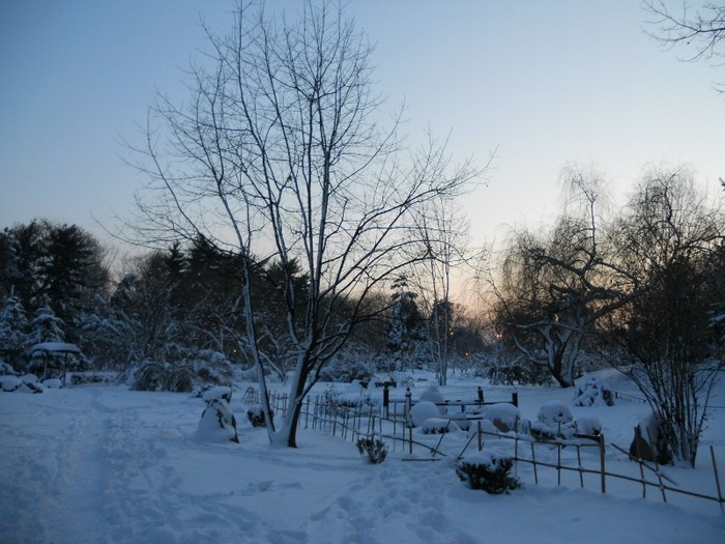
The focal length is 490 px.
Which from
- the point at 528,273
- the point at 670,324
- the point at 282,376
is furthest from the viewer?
the point at 282,376

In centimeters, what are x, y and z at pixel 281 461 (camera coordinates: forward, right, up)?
(770, -128, -298)

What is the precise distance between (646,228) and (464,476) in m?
8.78

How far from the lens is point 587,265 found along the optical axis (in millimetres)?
20125

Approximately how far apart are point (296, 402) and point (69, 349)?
22.8 meters

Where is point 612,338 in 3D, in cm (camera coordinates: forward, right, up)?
(784, 400, -106)

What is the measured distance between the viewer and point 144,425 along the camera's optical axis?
1154 cm

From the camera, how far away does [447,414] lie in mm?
13617

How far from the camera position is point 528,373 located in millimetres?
28297

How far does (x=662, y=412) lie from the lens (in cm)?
736

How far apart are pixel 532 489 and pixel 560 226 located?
687 inches

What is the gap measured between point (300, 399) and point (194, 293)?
22847mm

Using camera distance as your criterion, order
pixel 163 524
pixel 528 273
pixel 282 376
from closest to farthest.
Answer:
pixel 163 524
pixel 528 273
pixel 282 376

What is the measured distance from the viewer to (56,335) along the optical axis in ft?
102

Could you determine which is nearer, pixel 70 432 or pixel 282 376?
pixel 70 432

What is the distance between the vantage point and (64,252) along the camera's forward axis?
36281 millimetres

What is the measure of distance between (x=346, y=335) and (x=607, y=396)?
1122 cm

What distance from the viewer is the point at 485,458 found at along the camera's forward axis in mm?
5531

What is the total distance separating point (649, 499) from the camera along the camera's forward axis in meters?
4.95

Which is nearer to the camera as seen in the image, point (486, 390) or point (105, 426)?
point (105, 426)

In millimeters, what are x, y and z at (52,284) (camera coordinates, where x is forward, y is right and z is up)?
(35188, -22245, -891)

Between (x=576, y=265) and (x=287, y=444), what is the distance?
55.2 feet
